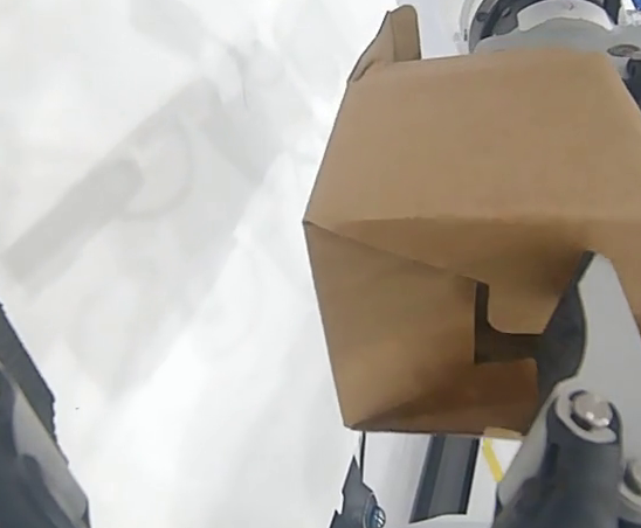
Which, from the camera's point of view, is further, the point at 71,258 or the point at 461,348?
the point at 71,258

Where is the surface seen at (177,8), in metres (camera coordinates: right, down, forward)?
(-0.084, -0.151, 0.317)

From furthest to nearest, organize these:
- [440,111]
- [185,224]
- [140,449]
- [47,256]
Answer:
1. [185,224]
2. [140,449]
3. [47,256]
4. [440,111]

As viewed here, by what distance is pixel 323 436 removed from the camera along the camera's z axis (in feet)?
1.47

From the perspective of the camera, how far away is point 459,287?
0.14 m

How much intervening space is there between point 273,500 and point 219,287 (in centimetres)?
15.3

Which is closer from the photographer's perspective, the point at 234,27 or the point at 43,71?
the point at 43,71

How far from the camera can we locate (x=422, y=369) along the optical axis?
0.16 m

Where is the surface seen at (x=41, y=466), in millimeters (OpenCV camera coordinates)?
(-37, 27, 74)

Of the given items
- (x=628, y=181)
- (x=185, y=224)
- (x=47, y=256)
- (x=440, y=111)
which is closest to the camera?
(x=628, y=181)

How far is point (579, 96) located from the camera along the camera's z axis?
146 millimetres

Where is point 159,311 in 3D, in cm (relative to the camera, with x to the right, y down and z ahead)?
(-8.6, 2.5, 29.9)

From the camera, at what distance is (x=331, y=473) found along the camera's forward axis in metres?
0.46

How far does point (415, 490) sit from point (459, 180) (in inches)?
82.84

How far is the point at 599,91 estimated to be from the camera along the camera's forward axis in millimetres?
147

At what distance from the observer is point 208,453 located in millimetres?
329

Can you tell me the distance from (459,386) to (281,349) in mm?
252

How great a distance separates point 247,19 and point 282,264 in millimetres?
174

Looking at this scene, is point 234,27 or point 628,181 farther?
point 234,27

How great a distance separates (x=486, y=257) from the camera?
126 millimetres

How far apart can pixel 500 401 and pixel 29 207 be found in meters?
0.20

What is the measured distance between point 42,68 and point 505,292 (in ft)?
0.72

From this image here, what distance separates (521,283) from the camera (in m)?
0.13
